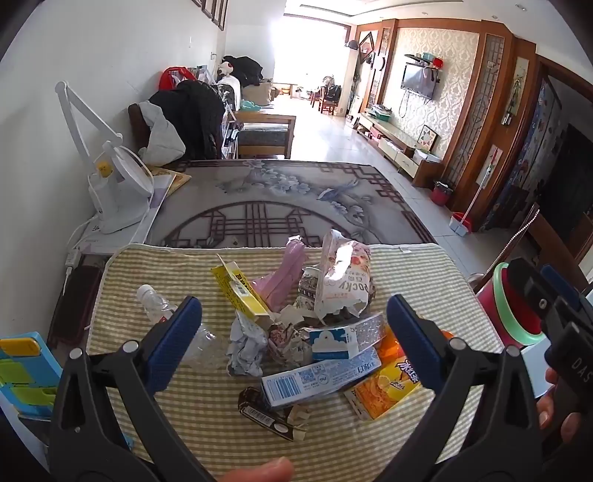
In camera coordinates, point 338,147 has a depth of 9.9 feet.
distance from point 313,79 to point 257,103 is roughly 7.7 feet
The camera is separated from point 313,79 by 13.8 feet.
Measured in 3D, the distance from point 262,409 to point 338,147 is 10.6 feet.
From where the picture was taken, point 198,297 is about 1.1 feet away.
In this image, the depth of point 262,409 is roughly 0.7 feet.
